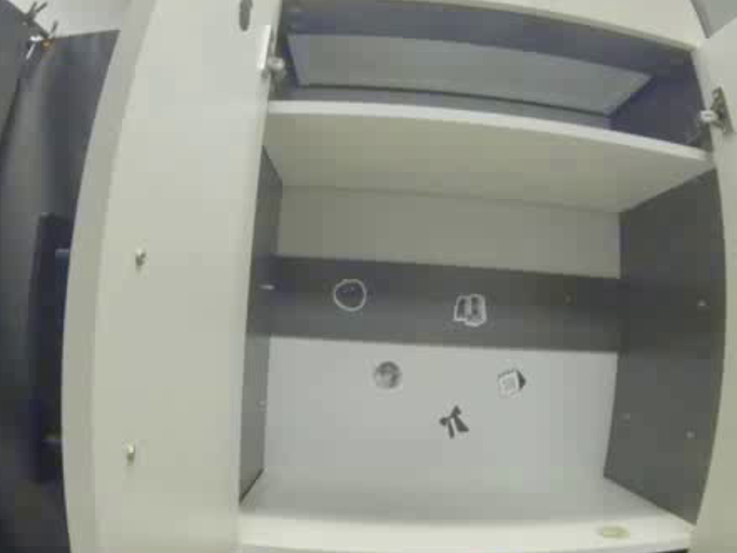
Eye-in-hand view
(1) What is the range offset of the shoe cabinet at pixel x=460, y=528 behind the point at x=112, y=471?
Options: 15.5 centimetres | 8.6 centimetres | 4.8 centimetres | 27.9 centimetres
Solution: 27.9 centimetres
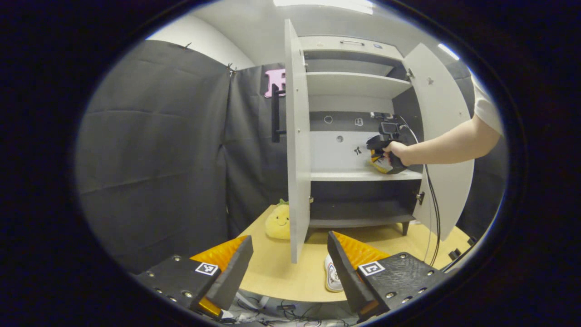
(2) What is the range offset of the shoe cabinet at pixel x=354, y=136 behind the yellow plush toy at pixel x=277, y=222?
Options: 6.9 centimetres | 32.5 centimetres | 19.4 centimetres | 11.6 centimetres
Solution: 11.6 centimetres
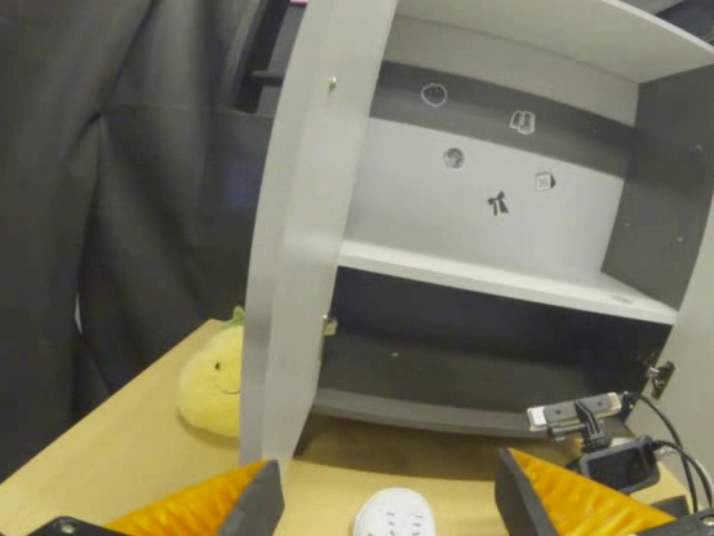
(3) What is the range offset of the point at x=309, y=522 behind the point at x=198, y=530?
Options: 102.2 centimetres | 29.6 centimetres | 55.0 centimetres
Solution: 29.6 centimetres
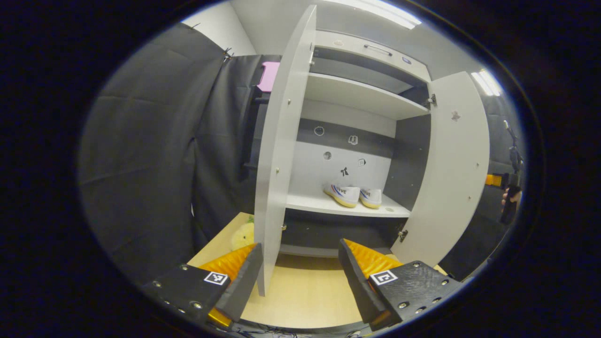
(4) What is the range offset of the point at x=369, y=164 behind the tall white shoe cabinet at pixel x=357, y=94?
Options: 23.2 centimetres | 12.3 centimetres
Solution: 23.2 centimetres
